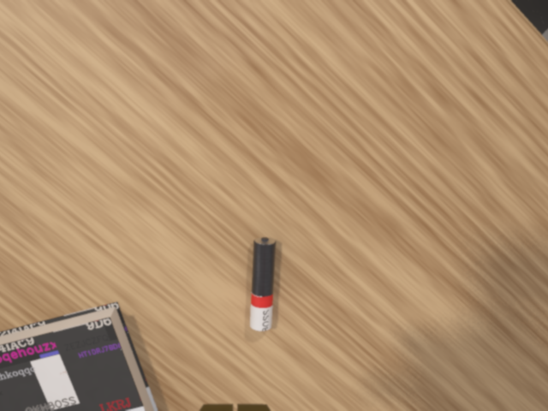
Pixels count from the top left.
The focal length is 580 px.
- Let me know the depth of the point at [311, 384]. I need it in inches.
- roughly 11.6in
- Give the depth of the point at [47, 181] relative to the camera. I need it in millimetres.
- roughly 260mm
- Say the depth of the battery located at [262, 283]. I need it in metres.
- roughly 0.268m
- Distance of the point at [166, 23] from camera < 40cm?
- yes
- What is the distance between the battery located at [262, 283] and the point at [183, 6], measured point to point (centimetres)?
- roughly 12.7cm
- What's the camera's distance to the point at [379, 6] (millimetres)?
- roughly 246mm
